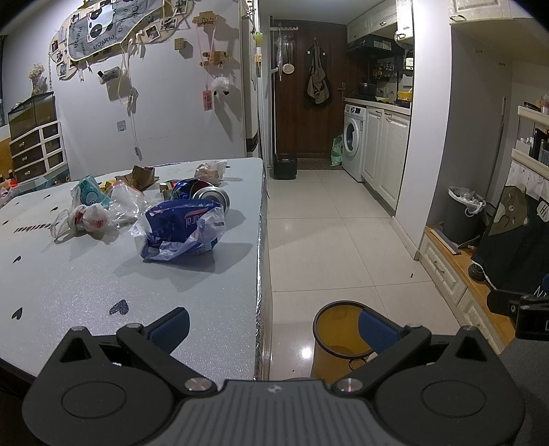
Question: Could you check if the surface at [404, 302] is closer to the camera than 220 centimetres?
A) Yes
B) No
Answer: A) Yes

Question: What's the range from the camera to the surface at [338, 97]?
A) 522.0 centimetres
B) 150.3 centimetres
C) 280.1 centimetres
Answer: C) 280.1 centimetres

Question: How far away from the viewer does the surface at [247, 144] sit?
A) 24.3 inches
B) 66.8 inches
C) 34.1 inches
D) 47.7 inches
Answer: D) 47.7 inches

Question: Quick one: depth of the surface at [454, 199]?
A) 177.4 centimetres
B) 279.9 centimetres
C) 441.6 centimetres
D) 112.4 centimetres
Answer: D) 112.4 centimetres

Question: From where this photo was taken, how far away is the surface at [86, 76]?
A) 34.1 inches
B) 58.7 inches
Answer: A) 34.1 inches

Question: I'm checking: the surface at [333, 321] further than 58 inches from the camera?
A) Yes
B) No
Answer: B) No

